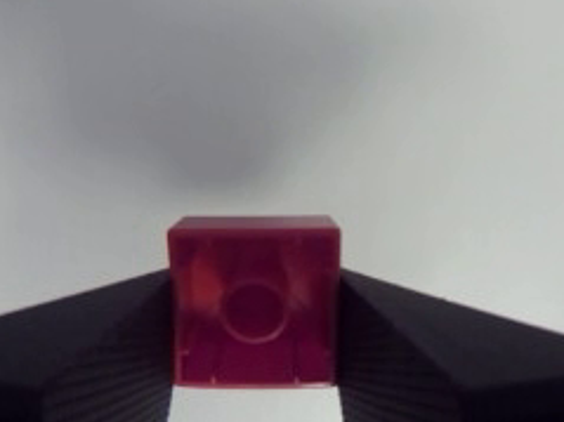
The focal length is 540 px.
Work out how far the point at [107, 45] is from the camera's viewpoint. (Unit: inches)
6.7 in
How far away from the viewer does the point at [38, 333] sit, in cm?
5.8 cm
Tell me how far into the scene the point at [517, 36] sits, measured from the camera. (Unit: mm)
168 mm
